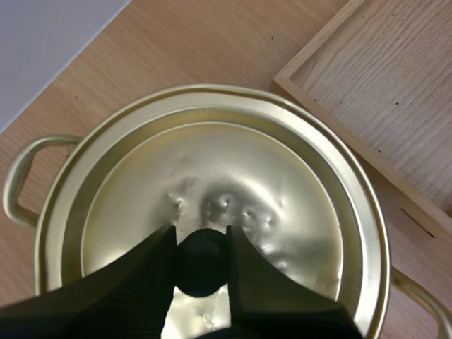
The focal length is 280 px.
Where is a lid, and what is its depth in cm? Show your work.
Position in the image: (195, 157)
Opposite edges: (56, 179), (382, 221)
Size in the image = √((382 − 56)² + (221 − 179)²) = 329 px
Real size ≈ 16.1 cm
Depth = focal length × real size / size in the image = 280 × 16.1 / 329 = 13.7 cm
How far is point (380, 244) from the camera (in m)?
0.128
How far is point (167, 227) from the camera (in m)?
0.124
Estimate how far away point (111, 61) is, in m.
0.234
